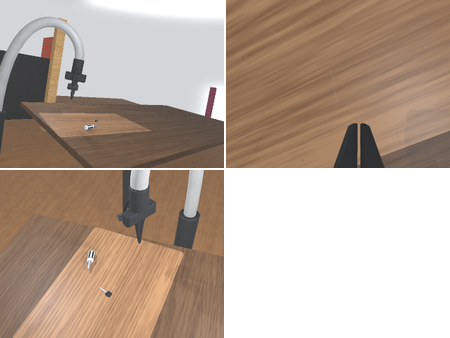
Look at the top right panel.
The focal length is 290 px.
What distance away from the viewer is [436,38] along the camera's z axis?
0.668 feet

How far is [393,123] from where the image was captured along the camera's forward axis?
24.9 cm

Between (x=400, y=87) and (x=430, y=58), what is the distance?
0.034 metres

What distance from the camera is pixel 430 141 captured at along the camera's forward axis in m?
0.261

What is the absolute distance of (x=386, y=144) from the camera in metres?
0.264

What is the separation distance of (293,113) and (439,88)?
0.402ft

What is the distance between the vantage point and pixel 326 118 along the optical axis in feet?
0.810

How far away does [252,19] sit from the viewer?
19.9cm

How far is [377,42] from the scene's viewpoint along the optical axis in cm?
20.6

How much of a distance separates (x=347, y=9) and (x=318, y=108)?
0.089 metres

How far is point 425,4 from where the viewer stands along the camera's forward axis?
190 millimetres

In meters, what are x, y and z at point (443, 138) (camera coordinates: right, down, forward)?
(0.096, 0.050, 0.258)

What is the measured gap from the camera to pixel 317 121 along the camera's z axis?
0.249 m

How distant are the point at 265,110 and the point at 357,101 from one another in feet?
0.255

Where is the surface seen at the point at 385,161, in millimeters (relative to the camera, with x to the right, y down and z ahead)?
(46, 75, 276)

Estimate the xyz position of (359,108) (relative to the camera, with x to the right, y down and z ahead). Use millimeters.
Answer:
(18, 21, 240)
